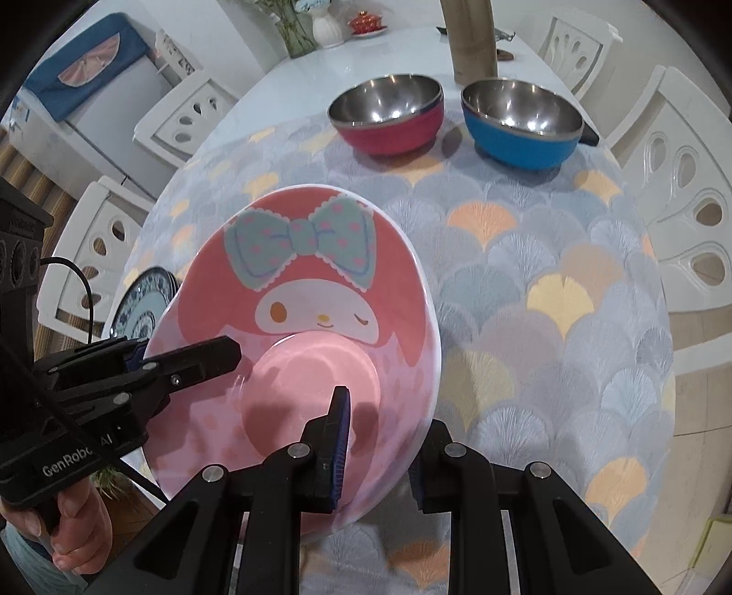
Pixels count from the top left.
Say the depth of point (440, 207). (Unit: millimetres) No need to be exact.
Around 222 mm.
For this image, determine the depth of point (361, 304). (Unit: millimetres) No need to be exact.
Around 138 mm.
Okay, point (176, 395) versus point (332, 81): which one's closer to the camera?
Point (176, 395).
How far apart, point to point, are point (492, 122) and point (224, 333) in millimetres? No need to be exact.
Around 246 mm.
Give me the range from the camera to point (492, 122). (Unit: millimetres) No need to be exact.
Around 167 mm.
